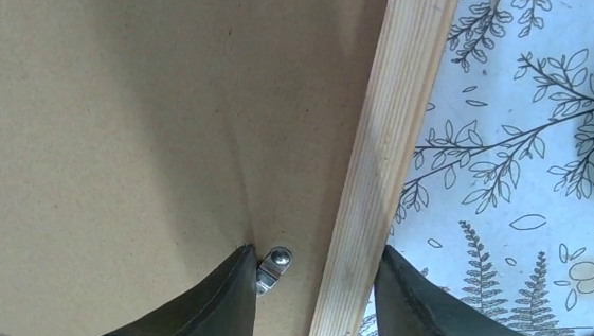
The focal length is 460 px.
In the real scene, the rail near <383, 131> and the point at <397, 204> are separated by 1 inch, point to point.
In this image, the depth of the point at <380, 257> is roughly 5 inches.
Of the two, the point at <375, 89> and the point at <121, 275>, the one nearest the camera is the point at <375, 89>.
